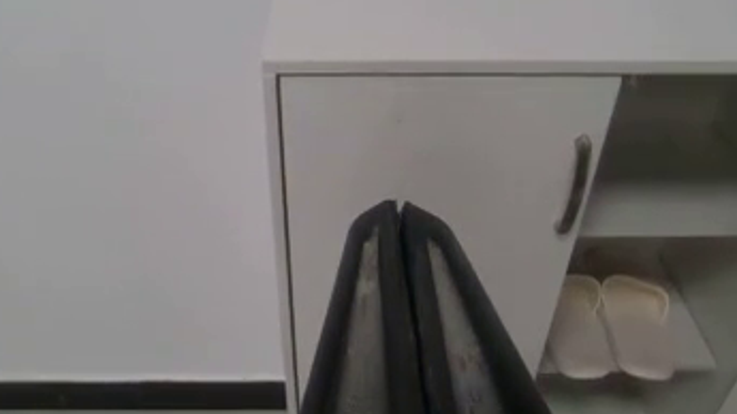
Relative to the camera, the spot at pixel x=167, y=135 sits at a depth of 76.6 cm.
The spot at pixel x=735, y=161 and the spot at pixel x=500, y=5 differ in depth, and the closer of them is the spot at pixel x=500, y=5.
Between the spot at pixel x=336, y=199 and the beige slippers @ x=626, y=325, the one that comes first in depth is the spot at pixel x=336, y=199.
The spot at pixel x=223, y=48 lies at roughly 71.3 cm from the camera.
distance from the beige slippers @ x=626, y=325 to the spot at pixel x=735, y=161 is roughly 20.6 cm
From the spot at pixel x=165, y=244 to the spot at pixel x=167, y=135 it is 15.7 cm.
